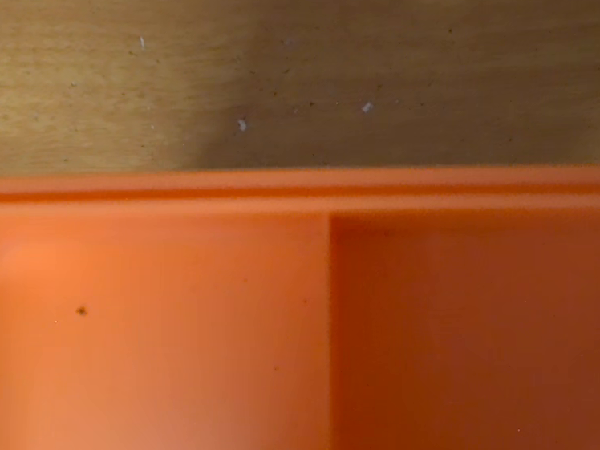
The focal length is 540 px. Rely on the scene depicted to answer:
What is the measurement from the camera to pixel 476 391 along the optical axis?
9.5 centimetres

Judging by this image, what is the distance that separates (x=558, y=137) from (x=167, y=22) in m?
0.149

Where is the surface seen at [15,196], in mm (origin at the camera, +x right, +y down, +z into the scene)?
(-42, -3, 82)

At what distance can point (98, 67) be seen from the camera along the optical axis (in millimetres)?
212

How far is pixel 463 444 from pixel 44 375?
0.077 m

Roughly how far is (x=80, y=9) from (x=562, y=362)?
0.201m

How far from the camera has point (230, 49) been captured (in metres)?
0.208

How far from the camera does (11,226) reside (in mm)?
93

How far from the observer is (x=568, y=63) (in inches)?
7.69

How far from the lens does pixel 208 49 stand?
8.20 inches

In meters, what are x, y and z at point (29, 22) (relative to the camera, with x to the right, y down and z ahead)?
(-0.101, -0.070, 0.215)

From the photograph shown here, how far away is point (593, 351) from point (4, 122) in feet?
0.697

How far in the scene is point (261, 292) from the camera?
9.6cm

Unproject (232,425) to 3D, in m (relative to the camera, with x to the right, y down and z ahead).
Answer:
(-0.012, 0.034, 0.094)

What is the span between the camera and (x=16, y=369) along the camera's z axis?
9.8cm

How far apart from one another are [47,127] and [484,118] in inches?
6.43

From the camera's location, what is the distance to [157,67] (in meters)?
0.210
